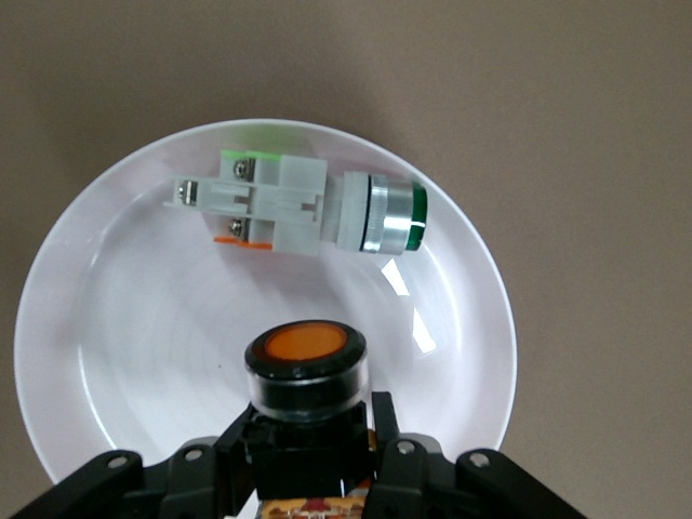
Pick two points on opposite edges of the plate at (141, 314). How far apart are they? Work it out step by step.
Actual size ~ 17.4 cm
Edges: (19, 307), (501, 281)
Size in the image = sqrt((501 - 19)**2 + (307 - 281)**2) = 483 px
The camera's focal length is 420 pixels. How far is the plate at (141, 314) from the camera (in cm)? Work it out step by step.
Distance = focal length * actual size / size in the image = 420 * 17.4 / 483 = 15.1 cm
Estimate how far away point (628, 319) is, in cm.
17.3
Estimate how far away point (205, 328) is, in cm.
16.7
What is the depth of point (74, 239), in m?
0.150
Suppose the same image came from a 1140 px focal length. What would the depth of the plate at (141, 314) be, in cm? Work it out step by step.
Distance = focal length * actual size / size in the image = 1140 * 17.4 / 483 = 41.1 cm
